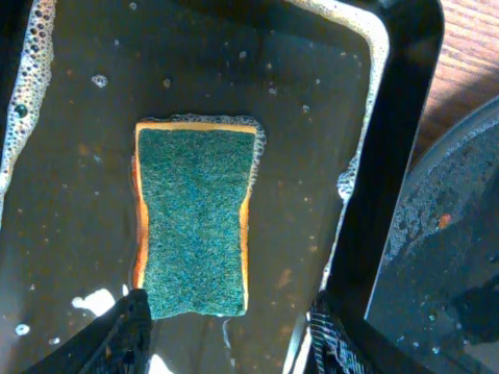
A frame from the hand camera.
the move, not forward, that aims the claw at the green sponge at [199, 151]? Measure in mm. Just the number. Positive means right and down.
-13, -22

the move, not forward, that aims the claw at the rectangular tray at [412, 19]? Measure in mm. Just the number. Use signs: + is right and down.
87, -74

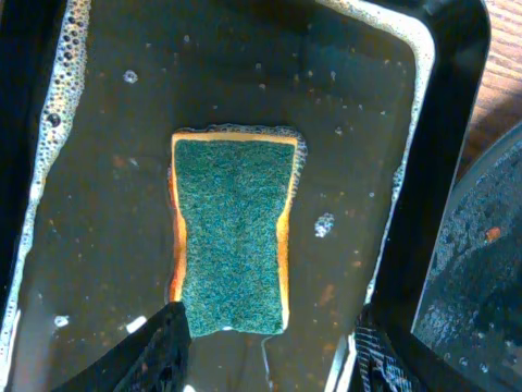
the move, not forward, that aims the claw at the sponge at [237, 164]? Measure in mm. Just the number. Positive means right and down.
-14, -19

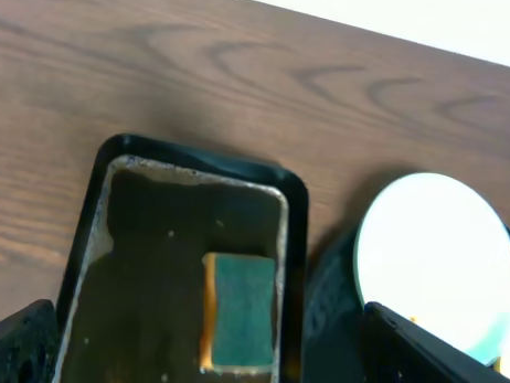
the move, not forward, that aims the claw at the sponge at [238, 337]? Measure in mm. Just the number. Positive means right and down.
25, 149

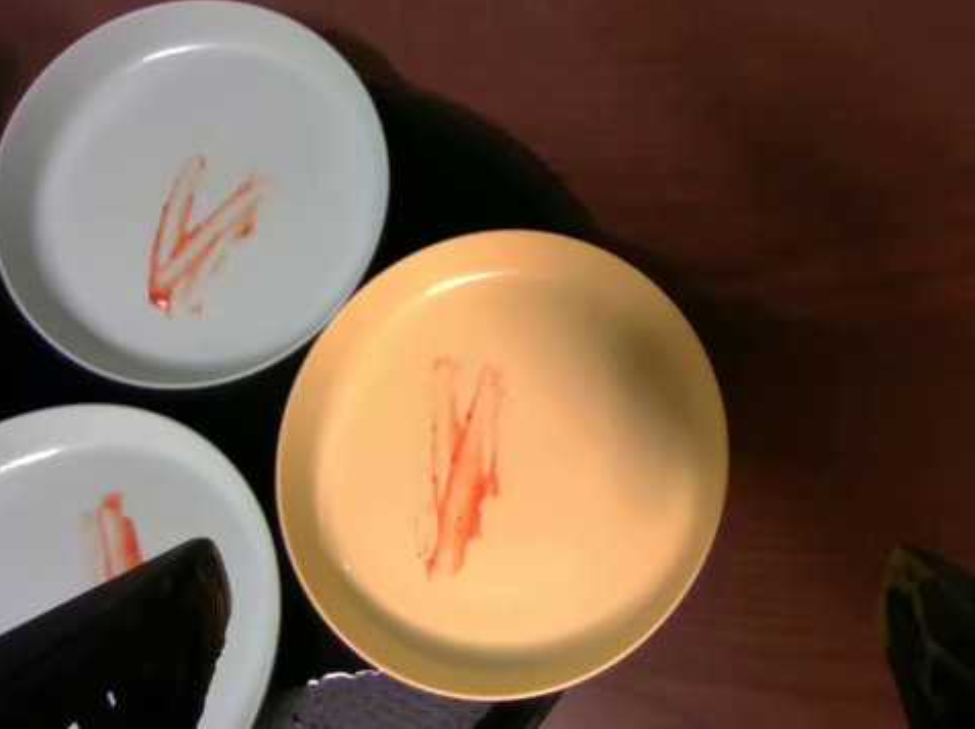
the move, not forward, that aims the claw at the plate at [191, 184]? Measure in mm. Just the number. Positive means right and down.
-171, -16

